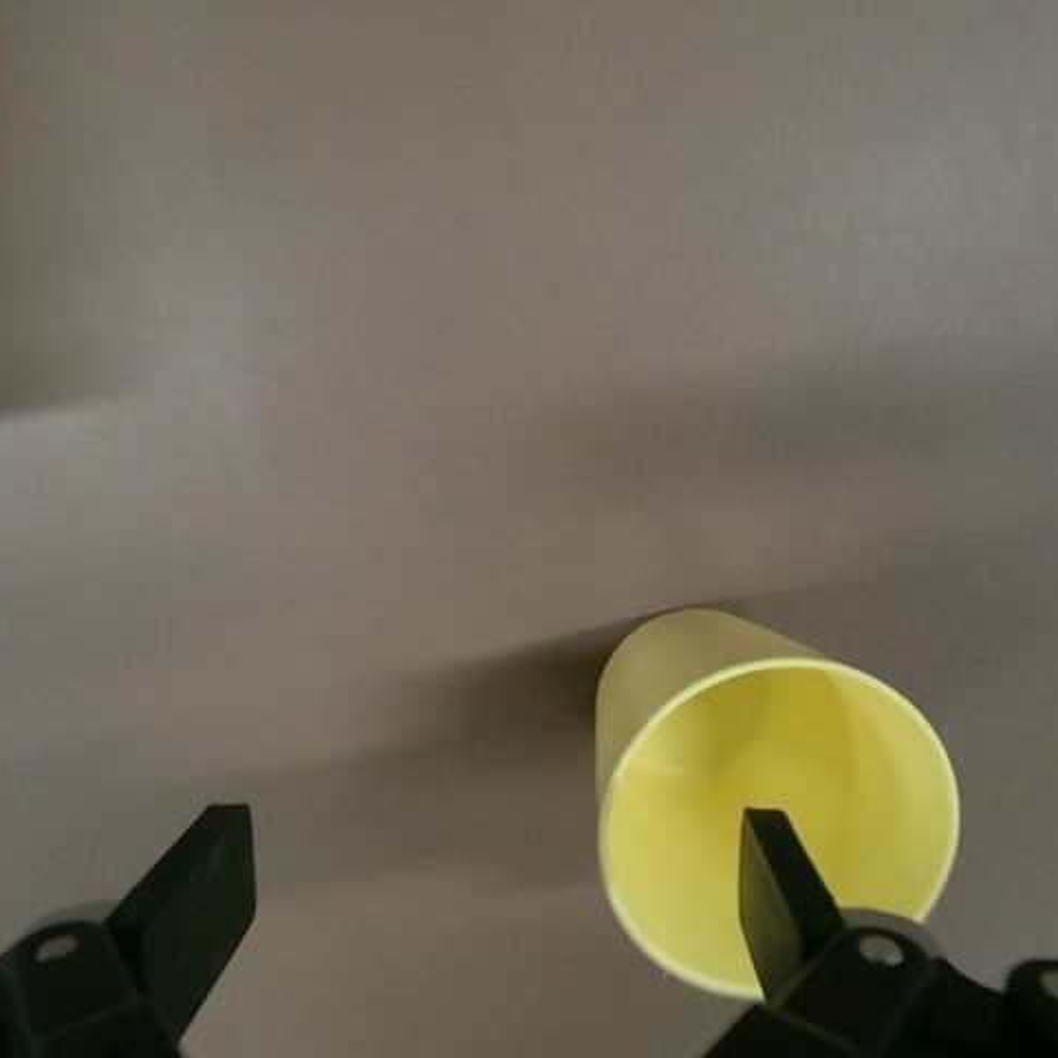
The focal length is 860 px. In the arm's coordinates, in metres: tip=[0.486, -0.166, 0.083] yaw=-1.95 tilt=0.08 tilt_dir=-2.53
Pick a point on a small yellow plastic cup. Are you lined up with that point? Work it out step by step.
Small yellow plastic cup: at (726, 717)
Spot straight below the gripper: (494, 707)
Gap right in the image ≈ 0.069 m
Gap up in the image ≈ -0.006 m
Image right, in the arm's axes = (cos(yaw), sin(yaw)) = (cos(-1.95), sin(-1.95)) = (-0.370, -0.929)
Image up, in the arm's axes = (-sin(yaw), cos(yaw)) = (0.929, -0.370)
Move = gap right × image right + gap up × image up = 0.069 × (-0.370, -0.929) + (-0.006) × (0.929, -0.370) = (-0.031, -0.062) m
New position = tip + move = (0.486, -0.166) + (-0.031, -0.062) = (0.455, -0.228) m
Distance to move = √((-0.031)² + (-0.062)²) = 0.069 m
Lined up (within 0.02 m)? 0.069 ≥ 0.02, so no
